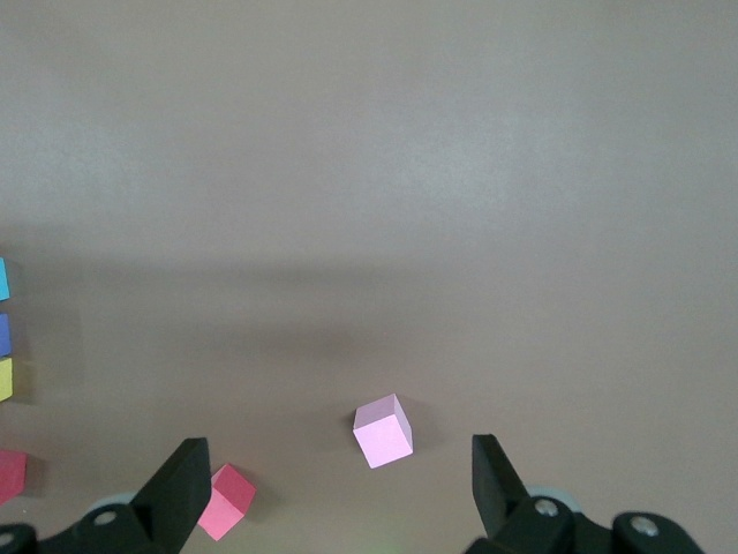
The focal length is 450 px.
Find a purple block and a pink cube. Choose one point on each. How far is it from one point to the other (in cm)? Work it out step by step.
Purple block: pixel (6, 349), depth ≈ 63.4 cm
Pink cube: pixel (383, 432), depth ≈ 57.3 cm
Offset in the image plane ≈ 54.8 cm
Depth offset = 63.4 - 57.3 = 6.1 cm
Distance = √(offset in the image plane² + depth offset²) = √(54.8² + 6.1²) = 55.1 cm
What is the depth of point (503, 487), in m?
0.116
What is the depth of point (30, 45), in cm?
57.6
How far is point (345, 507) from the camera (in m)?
0.662
